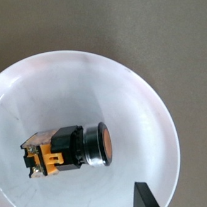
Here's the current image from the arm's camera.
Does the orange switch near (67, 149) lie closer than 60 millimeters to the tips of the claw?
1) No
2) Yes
2
